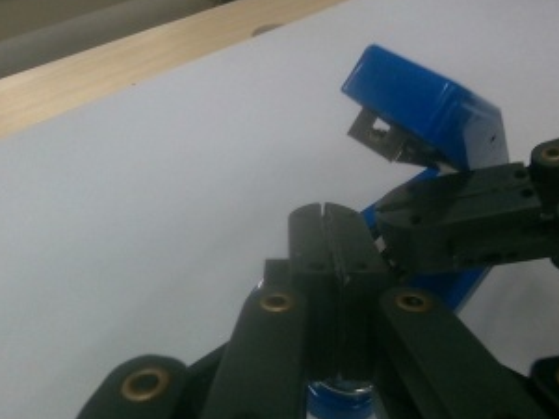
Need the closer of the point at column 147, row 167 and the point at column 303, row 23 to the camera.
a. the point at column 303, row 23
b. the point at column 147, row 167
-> b.
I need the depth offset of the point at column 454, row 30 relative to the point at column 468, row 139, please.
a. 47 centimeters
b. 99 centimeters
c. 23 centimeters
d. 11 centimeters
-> c.
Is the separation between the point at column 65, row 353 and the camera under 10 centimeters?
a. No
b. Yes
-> a.
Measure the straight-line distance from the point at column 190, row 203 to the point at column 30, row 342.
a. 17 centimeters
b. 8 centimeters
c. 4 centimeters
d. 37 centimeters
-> b.
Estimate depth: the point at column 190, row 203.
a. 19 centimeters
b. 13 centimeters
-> a.
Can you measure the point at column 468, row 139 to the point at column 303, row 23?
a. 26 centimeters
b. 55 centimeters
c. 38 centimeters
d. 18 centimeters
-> a.
